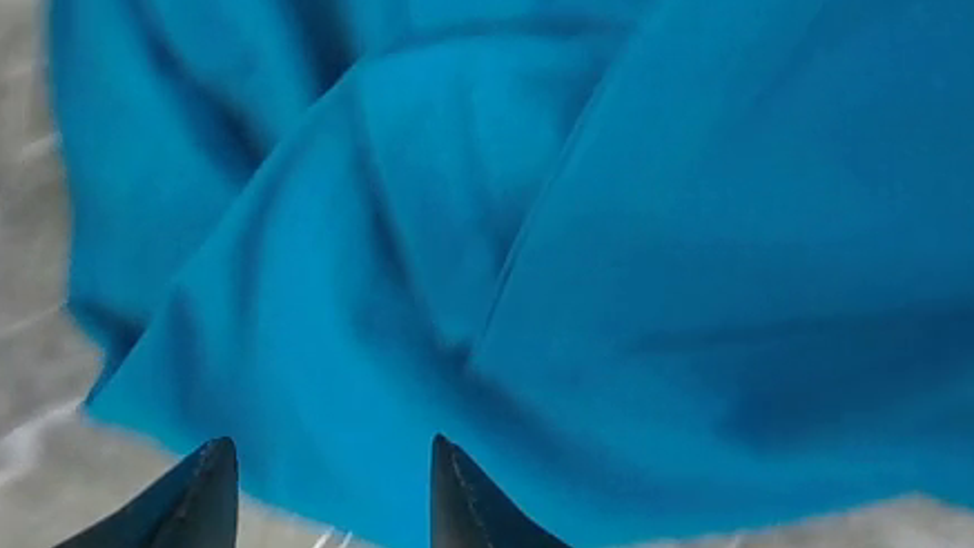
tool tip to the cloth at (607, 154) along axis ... 5.1 cm
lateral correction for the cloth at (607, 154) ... Right
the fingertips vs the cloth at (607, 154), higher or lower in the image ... Lower
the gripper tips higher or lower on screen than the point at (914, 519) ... Higher
